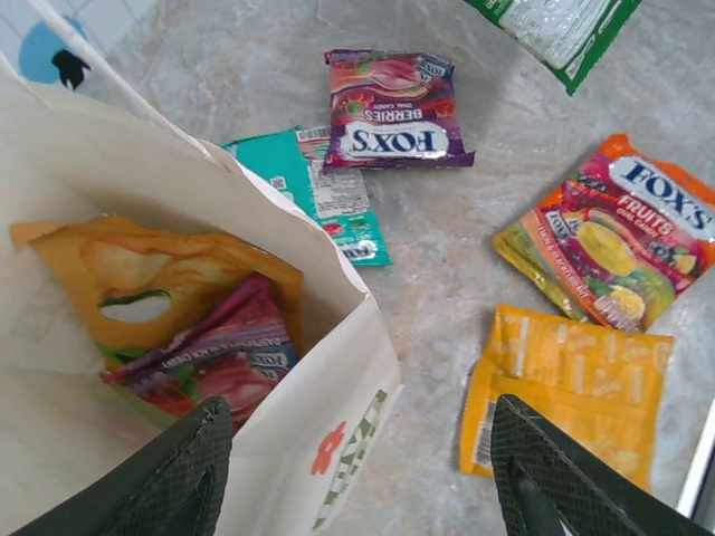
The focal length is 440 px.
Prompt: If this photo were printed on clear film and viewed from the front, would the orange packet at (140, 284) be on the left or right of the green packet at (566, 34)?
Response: left

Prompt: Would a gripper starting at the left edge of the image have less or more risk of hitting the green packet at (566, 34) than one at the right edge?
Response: less

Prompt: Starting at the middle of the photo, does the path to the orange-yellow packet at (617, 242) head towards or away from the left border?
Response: away from

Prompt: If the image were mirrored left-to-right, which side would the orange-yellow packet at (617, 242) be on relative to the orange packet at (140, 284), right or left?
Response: left

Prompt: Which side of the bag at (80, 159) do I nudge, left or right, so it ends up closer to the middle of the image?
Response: left

